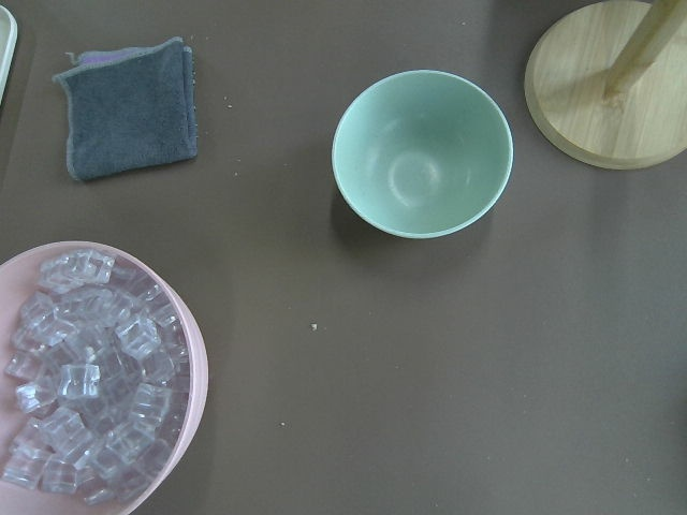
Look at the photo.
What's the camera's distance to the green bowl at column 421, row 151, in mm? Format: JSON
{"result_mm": 418}
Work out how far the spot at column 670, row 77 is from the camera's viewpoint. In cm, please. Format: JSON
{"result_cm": 40.3}
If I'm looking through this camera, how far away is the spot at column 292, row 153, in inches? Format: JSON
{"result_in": 17.7}
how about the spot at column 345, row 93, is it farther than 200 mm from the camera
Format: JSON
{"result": true}
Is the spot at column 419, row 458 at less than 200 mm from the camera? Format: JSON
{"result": false}
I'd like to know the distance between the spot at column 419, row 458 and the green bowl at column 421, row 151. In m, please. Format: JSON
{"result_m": 0.247}
